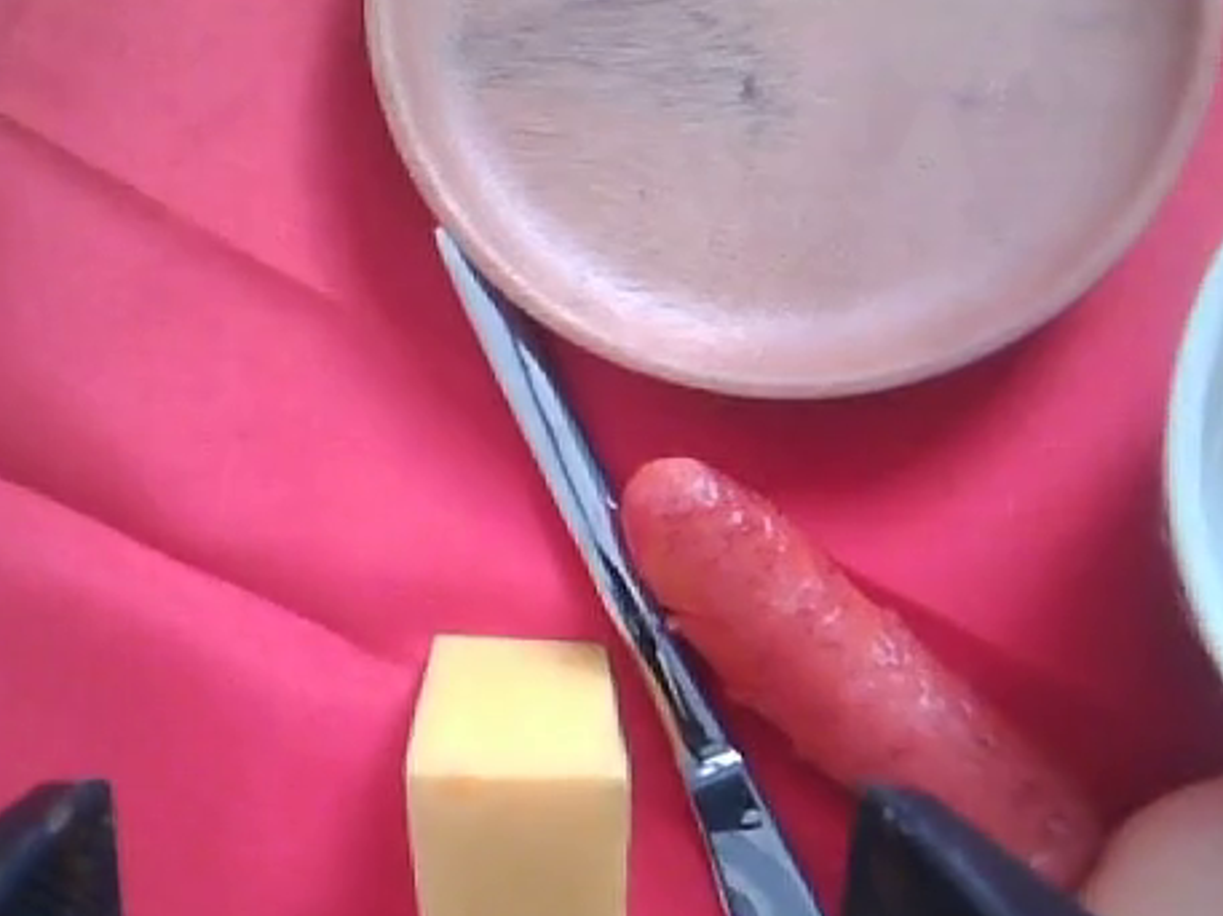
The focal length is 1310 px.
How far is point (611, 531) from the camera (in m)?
0.24
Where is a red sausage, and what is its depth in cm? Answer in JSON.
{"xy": [806, 652], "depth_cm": 21.7}
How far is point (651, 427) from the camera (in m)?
0.24
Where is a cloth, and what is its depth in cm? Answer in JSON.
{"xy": [151, 472], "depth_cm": 24.7}
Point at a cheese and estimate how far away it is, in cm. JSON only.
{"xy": [515, 767], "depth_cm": 19.8}
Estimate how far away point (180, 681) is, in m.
0.24
